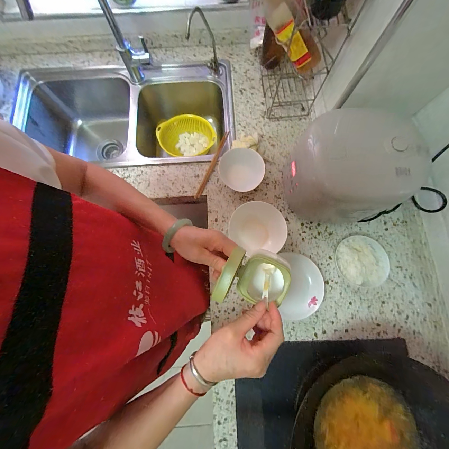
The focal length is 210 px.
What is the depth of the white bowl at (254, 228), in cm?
58.4
